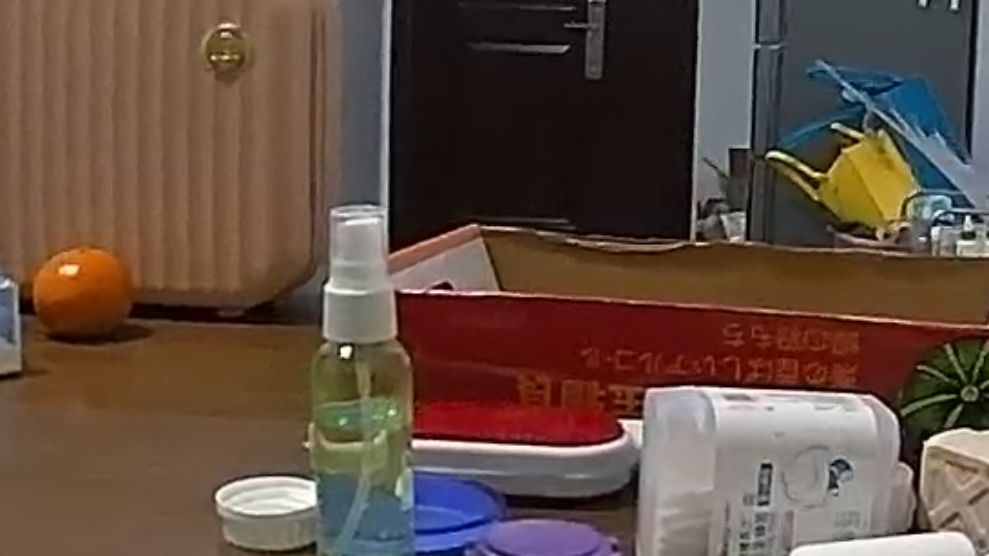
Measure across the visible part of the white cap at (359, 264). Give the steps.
Physical size ≈ 4.2 cm
Edges: (359, 207), (359, 343)
Size in pixels = 343 − 207 = 136 px
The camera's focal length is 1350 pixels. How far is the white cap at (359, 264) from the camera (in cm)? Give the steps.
Distance from the camera = focal length × physical size ÷ size in pixels = 1350 × 4.2 ÷ 136 = 41.7 cm
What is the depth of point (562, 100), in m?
5.192
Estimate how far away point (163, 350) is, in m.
0.786
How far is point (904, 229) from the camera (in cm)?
273.9
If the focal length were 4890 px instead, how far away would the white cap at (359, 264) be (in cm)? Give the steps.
Distance from the camera = focal length × physical size ÷ size in pixels = 4890 × 4.2 ÷ 136 = 151.0 cm
